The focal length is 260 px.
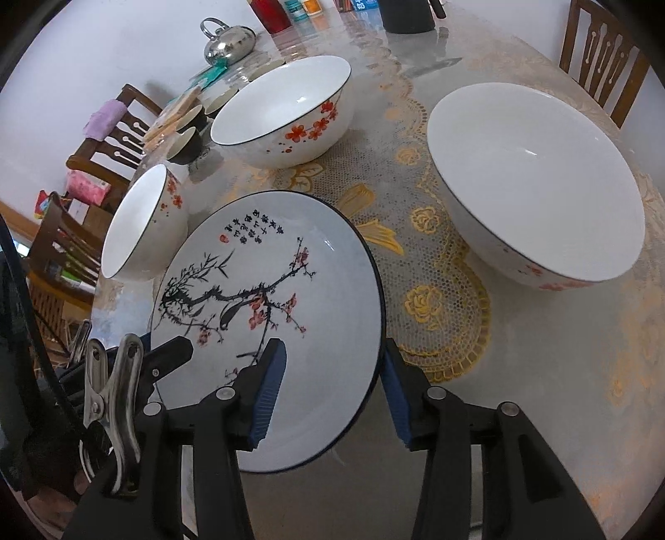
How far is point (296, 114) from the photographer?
21.0 centimetres

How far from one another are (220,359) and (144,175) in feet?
0.713

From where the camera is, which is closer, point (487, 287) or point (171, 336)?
point (487, 287)

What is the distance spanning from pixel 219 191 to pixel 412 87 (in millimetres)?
232

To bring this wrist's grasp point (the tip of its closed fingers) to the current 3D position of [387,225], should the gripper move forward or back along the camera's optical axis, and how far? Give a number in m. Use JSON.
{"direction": "forward", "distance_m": 0.032}

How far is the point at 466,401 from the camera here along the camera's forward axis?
4.42 inches

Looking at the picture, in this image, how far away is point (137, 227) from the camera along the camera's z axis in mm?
230

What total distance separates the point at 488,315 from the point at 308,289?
0.354ft

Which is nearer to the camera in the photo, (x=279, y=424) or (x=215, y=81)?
(x=279, y=424)

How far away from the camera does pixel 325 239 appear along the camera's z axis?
0.502ft

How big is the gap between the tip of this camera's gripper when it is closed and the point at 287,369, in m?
0.036

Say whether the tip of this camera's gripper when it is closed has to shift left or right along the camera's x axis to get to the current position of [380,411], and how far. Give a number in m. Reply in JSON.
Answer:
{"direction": "right", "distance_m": 0.025}

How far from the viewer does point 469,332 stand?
0.407 feet

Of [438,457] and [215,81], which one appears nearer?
[438,457]

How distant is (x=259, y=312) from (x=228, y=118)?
17.6 cm

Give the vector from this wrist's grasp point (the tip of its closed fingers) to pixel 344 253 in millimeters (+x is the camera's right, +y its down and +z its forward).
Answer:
(5, -51, 12)

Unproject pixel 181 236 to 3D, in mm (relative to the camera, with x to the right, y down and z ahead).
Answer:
(-142, -39, 207)

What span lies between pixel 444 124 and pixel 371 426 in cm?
16.6

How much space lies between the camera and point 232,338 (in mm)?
164

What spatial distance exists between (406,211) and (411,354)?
91mm

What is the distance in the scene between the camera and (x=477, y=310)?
0.413 ft

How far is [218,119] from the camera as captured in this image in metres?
0.180

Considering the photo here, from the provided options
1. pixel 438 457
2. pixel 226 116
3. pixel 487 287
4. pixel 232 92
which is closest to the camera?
pixel 438 457

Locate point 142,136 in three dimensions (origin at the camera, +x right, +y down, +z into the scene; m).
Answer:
(-0.744, -0.555, 0.666)

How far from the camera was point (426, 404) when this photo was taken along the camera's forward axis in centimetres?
7.1

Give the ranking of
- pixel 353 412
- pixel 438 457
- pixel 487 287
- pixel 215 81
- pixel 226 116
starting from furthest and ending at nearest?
pixel 215 81 > pixel 226 116 > pixel 487 287 > pixel 353 412 > pixel 438 457

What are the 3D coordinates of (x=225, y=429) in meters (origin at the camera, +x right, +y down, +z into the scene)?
(-0.031, 0.044, 0.060)
